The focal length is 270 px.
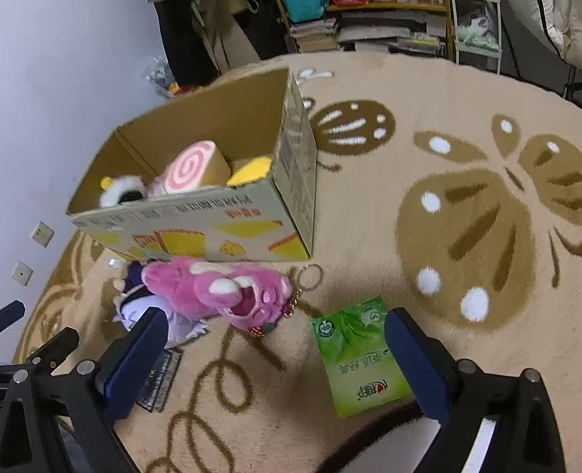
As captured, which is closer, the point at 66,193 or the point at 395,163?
the point at 395,163

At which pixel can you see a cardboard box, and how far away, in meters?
(208,224), 0.195 meters

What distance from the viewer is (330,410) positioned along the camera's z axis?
0.17m

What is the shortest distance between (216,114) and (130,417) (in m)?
0.34

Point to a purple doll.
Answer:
(138,306)

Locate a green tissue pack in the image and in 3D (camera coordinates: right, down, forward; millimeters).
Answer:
(361,357), at (46, 78, 159)

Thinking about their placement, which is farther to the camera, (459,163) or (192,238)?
(459,163)

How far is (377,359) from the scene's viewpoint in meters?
0.16

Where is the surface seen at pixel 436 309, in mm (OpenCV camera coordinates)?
(115, 57, 185)

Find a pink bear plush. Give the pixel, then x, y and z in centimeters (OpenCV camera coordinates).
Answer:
(225, 289), at (-4.3, 3.6, 17.4)

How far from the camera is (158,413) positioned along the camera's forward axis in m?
0.19

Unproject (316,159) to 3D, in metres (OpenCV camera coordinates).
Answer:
(0.030, -0.089, 0.300)

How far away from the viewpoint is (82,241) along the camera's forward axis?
0.37 m

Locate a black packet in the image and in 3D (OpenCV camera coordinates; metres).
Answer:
[158, 378], at (-0.124, 0.136, 0.207)

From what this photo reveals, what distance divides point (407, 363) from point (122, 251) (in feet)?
1.00

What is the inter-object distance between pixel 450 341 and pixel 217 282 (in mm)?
180

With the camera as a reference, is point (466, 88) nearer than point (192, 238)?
No

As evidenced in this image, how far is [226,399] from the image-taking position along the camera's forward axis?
190 millimetres

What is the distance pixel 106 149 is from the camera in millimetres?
268

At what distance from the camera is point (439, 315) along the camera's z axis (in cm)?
18.1

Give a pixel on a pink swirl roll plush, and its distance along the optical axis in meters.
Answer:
[193, 169], 0.265 meters

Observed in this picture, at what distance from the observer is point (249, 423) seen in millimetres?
174

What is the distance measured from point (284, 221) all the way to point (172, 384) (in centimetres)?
18.2
